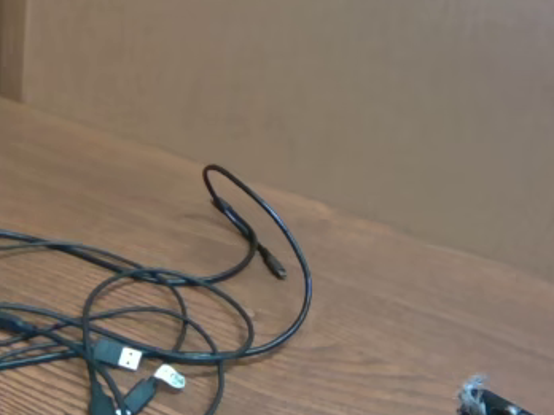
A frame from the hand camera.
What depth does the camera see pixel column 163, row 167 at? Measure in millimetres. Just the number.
616
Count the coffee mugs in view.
None
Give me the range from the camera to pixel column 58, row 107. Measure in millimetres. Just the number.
683
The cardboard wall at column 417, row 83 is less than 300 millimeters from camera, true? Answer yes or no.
No
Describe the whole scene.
Several black cables lie loosely tangled on a brown wood-grain surface, mostly toward the left, with some of their connectors showing. A plain tan-brown panel or wall rises behind the surface. A small part of something dark with a frayed, pale bluish-grey tip pokes in at the bottom right corner.
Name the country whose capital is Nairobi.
Kenya
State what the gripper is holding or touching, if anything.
Nothing that can be seen
